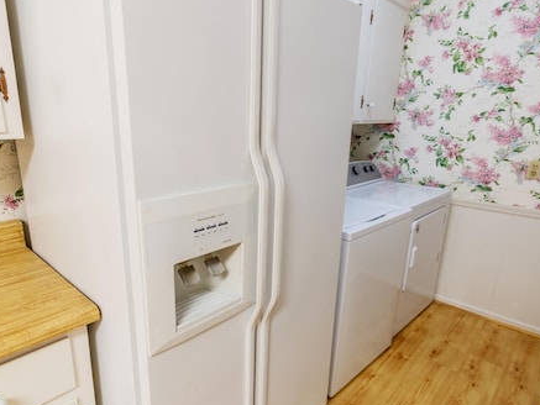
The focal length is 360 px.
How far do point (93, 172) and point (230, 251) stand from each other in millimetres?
414

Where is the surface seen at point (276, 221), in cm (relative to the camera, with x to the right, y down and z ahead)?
(1, 6, 105)

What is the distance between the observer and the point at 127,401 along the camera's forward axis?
2.85ft

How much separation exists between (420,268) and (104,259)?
214 cm

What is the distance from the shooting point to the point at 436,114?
269 centimetres

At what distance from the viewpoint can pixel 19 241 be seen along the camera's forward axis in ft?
4.25

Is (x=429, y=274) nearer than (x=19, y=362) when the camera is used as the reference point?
No

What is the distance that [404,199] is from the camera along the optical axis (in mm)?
2345

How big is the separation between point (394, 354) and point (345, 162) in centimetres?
146

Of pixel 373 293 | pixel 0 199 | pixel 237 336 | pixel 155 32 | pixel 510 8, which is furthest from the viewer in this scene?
pixel 510 8

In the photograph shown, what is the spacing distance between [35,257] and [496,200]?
273 cm

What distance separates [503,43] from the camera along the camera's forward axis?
7.92 feet

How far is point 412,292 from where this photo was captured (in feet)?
8.00

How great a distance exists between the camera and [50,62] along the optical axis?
2.85ft

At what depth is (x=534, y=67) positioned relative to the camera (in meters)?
2.34

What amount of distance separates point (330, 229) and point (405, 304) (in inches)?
52.7

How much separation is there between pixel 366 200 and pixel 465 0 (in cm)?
144

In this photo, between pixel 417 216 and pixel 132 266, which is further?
pixel 417 216

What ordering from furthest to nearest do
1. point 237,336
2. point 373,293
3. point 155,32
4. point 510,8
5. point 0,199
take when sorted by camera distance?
point 510,8, point 373,293, point 0,199, point 237,336, point 155,32

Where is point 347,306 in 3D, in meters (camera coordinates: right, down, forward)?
(0.36, 0.49, 1.71)

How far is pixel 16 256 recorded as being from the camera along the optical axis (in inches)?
48.5

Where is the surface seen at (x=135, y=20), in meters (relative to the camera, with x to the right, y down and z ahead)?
(-0.25, -0.34, 0.66)
